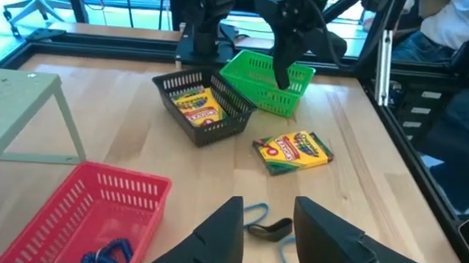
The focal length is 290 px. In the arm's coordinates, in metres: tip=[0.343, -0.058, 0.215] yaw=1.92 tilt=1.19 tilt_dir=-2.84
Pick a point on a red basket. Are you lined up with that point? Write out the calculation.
Red basket: at (96, 215)
Spot straight below the gripper: below the image
Error right in the image ≈ -0.165 m
Error up in the image ≈ 0.147 m
Image right, in the arm's axes = (cos(yaw), sin(yaw)) = (cos(1.92), sin(1.92)) = (-0.342, 0.940)
Image up, in the arm's axes = (-sin(yaw), cos(yaw)) = (-0.940, -0.342)
Move = error right × image right + error up × image up = -0.165 × (-0.342, 0.940) + 0.147 × (-0.940, -0.342) = (-0.082, -0.205) m
New position = tip + move = (0.343, -0.058) + (-0.082, -0.205) = (0.261, -0.263) m
Length of the move = √((-0.082)² + (-0.205)²) = 0.221 m
Lined up (within 0.02 m)? 0.221 ≥ 0.02, so no
